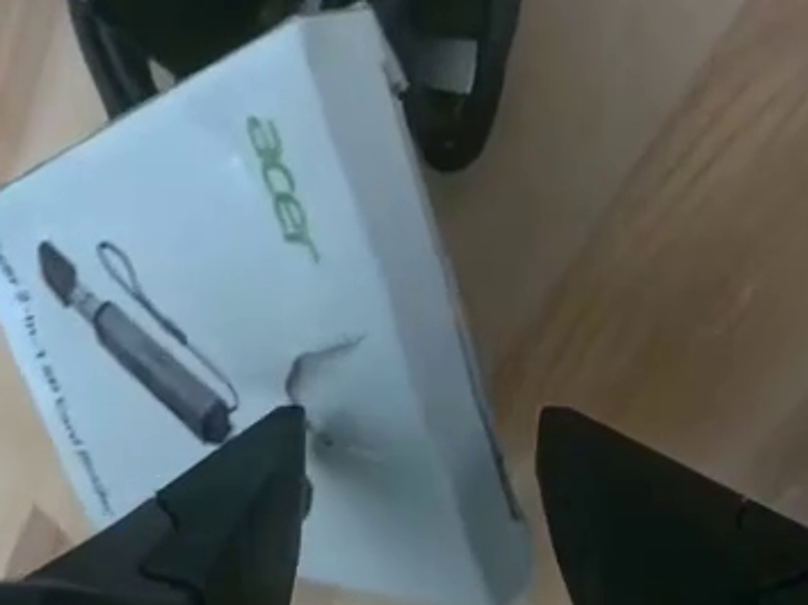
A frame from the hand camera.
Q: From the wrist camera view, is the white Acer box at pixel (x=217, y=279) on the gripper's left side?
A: yes
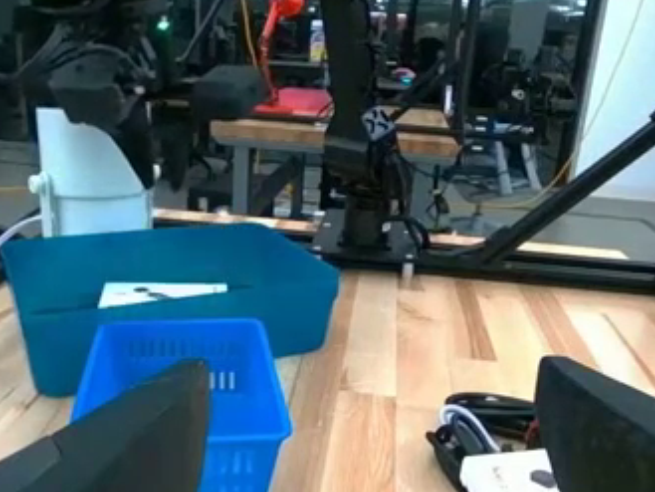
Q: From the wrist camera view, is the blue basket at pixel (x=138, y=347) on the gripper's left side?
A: yes
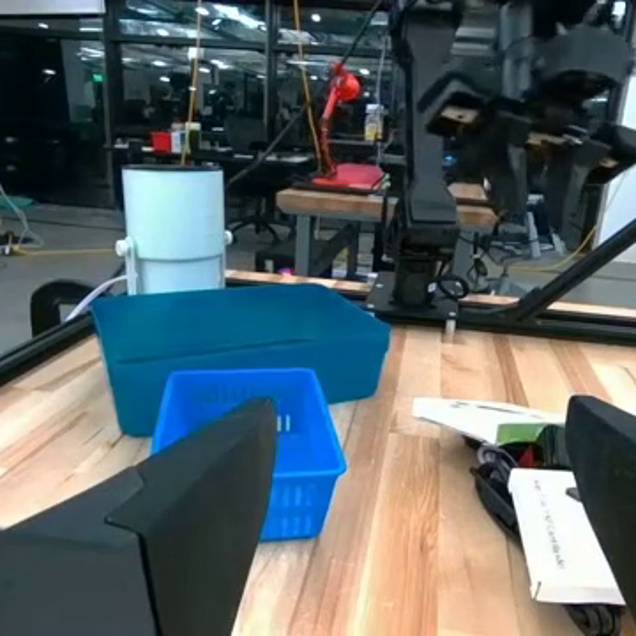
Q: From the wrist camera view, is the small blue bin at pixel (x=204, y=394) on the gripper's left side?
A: yes
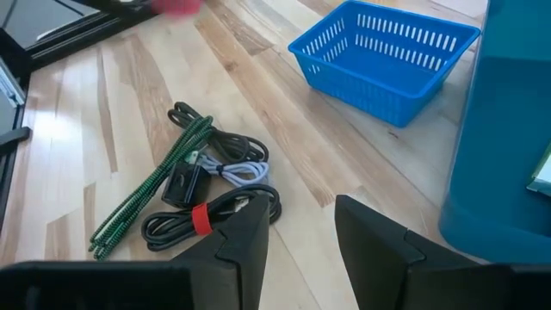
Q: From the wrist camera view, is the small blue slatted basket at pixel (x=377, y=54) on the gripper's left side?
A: no
